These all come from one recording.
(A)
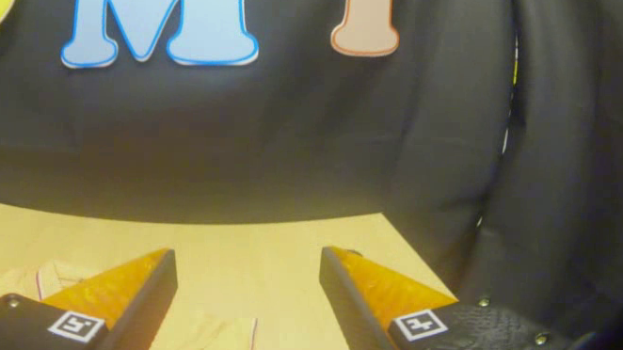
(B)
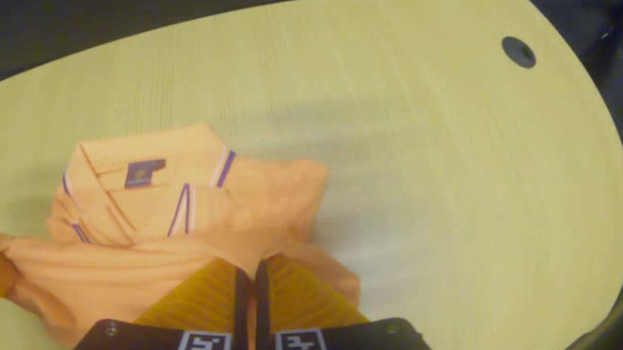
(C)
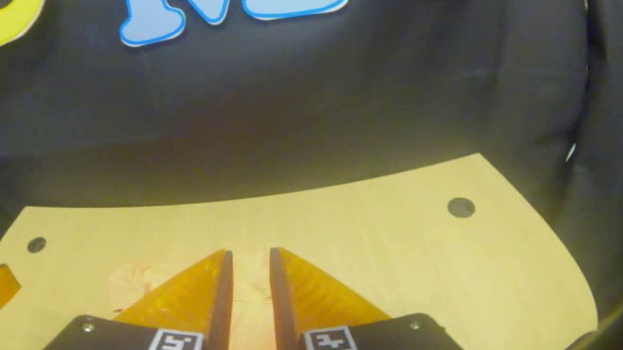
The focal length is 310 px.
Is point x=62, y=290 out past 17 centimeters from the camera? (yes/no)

yes

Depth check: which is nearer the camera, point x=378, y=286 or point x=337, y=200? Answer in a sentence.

Of the two, point x=378, y=286 and point x=337, y=200, the one nearest the camera is point x=378, y=286.

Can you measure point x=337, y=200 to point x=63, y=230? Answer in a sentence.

The direct distance between point x=337, y=200 and point x=63, y=230 works out to 65.1 centimeters.

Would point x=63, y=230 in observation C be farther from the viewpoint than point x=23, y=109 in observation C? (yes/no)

yes

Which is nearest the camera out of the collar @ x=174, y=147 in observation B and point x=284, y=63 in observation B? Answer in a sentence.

Between the collar @ x=174, y=147 in observation B and point x=284, y=63 in observation B, the one more in the foreground is the collar @ x=174, y=147 in observation B.

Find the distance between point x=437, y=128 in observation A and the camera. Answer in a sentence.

The camera's distance to point x=437, y=128 in observation A comes out to 58.8 centimeters.

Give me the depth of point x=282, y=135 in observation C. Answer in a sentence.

The camera is separated from point x=282, y=135 in observation C by 54.5 centimeters.

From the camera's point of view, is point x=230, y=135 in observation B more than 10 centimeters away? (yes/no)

yes

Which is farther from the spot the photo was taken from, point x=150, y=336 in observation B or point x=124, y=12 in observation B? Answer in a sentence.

Between point x=150, y=336 in observation B and point x=124, y=12 in observation B, the more distant from the lens is point x=124, y=12 in observation B.

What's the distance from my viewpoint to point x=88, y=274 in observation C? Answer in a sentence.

In camera coordinates, point x=88, y=274 in observation C has a depth of 44.7 centimeters.

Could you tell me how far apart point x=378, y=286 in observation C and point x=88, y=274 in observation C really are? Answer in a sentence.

The real-world distance between point x=378, y=286 in observation C and point x=88, y=274 in observation C is approximately 52.8 centimeters.

